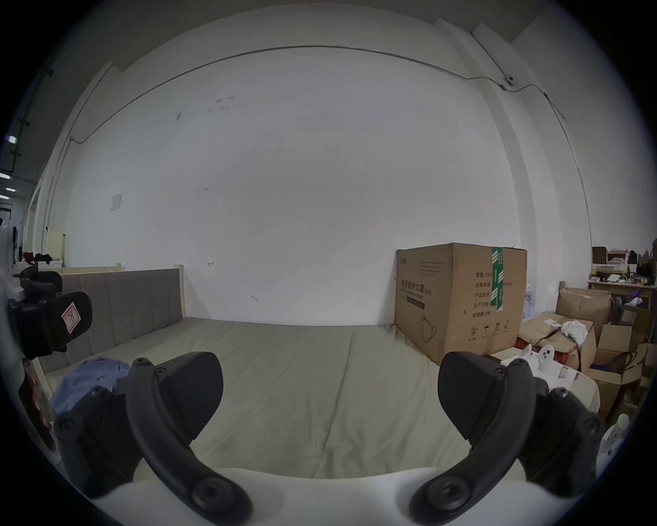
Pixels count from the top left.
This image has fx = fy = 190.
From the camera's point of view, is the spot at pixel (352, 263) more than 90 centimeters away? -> Yes.
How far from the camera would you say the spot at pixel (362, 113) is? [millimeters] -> 1209 millimeters.
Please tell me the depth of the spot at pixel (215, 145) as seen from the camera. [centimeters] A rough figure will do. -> 117 centimeters.
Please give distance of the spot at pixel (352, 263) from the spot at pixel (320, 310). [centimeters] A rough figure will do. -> 36 centimeters.
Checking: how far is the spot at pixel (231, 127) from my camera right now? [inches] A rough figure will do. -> 46 inches.
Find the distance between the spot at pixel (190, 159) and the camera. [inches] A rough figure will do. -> 46 inches.
